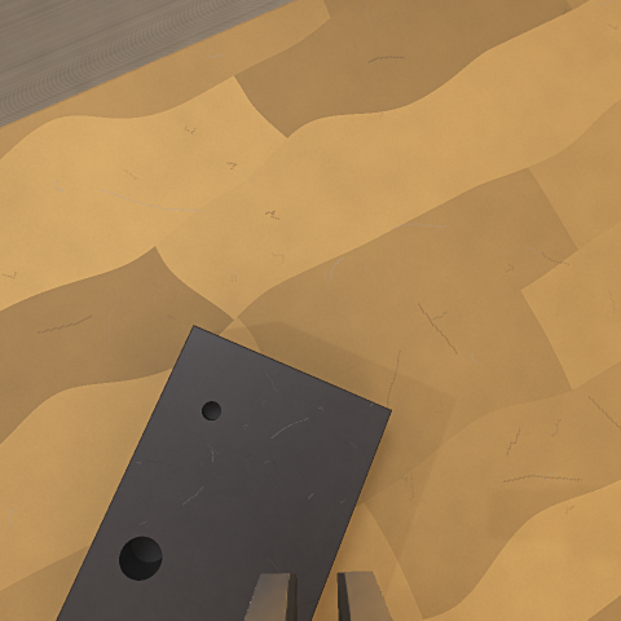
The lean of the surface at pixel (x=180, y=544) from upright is 90 deg.
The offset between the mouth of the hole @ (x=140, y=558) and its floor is 2 centimetres.
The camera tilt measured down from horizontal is 80 deg.
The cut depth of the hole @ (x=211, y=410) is 1 centimetre.
